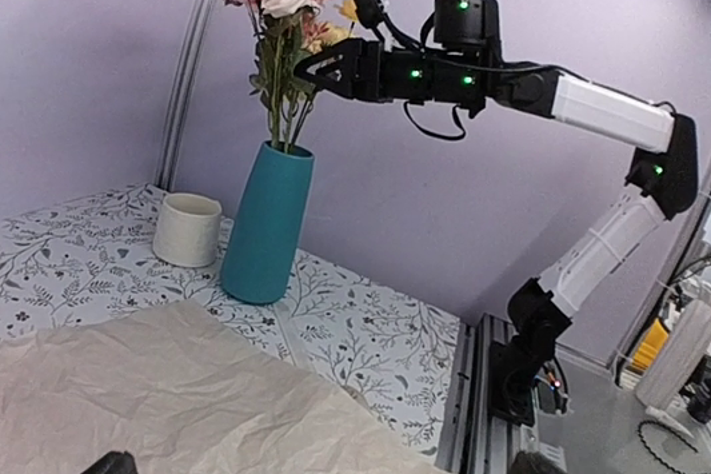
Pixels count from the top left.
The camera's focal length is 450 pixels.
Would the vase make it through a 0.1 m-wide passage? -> yes
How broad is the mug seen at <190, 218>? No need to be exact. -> Around 0.09 m across.
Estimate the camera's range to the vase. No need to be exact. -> Depth: 0.58 m.
